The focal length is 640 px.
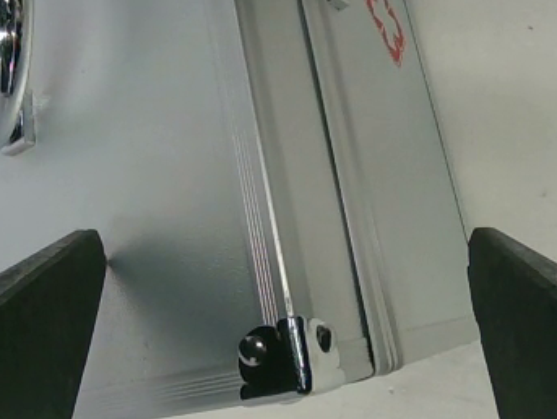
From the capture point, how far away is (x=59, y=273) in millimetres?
123

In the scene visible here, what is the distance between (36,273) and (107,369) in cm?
4.5

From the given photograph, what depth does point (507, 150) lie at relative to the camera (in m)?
0.26

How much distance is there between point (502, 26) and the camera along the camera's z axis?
0.867ft

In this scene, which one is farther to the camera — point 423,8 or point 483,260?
point 423,8

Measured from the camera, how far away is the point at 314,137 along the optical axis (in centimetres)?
15.7

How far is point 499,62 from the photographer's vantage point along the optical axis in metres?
0.26

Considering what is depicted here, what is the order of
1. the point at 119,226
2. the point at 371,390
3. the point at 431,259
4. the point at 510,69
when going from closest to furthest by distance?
1. the point at 119,226
2. the point at 431,259
3. the point at 510,69
4. the point at 371,390

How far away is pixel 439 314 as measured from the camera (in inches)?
8.00

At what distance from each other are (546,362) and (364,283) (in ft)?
0.19

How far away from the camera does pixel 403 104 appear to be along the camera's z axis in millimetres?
232

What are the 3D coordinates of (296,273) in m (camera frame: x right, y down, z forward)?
(0.004, 0.013, 0.132)

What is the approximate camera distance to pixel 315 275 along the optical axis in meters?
0.14

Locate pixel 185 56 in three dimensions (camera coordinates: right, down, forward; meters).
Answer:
(-0.022, -0.036, 0.148)

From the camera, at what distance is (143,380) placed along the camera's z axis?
0.14m

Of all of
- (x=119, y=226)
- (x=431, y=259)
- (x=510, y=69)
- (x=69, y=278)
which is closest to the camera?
(x=69, y=278)

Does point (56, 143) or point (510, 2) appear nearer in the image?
point (56, 143)

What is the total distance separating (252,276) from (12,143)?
0.270 ft

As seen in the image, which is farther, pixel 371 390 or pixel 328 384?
pixel 371 390

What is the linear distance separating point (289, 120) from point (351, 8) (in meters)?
0.08

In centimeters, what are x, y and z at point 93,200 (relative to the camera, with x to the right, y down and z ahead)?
(-4.6, -0.2, 16.0)

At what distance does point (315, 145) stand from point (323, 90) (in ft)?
0.06
